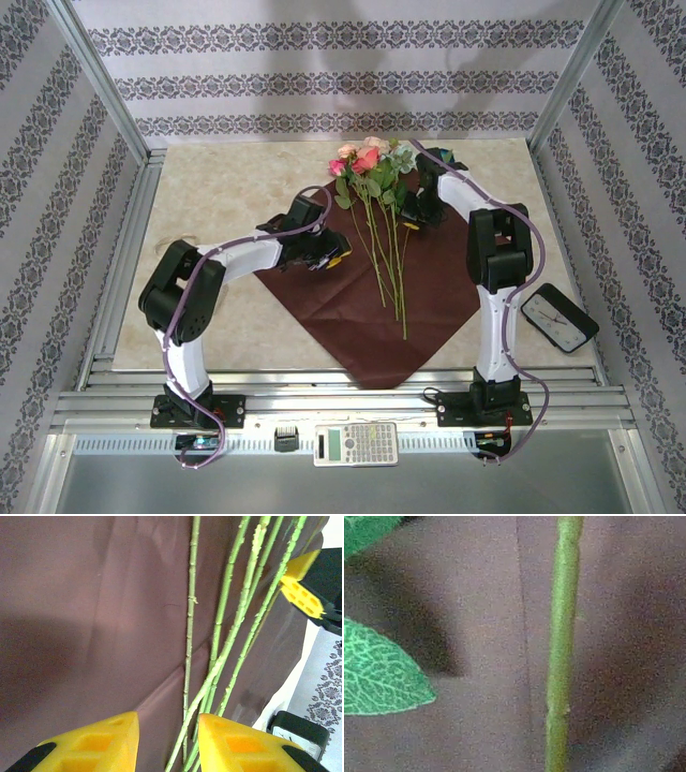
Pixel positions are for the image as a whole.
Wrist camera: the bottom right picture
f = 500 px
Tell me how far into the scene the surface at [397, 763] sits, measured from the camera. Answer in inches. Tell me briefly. The camera is separated from the surface at [397, 763] by 4.6 inches.
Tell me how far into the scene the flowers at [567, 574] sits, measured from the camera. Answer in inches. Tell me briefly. The camera is separated from the flowers at [567, 574] by 3.2 inches.
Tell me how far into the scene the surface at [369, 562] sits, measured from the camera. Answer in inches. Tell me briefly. The camera is separated from the surface at [369, 562] by 3.9 inches.
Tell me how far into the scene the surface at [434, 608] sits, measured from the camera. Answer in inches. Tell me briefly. The camera is separated from the surface at [434, 608] by 3.9 inches.
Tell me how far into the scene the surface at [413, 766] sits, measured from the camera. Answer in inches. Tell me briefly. The camera is separated from the surface at [413, 766] by 4.6 inches.
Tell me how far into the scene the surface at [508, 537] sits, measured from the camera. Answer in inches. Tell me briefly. The camera is separated from the surface at [508, 537] by 3.5 inches.
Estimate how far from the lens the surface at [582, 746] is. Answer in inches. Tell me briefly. From where the picture was taken, the surface at [582, 746] is about 3.9 inches away.
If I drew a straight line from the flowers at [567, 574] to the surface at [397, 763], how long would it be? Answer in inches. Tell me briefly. The 3D distance between the flowers at [567, 574] and the surface at [397, 763] comes to 2.5 inches.
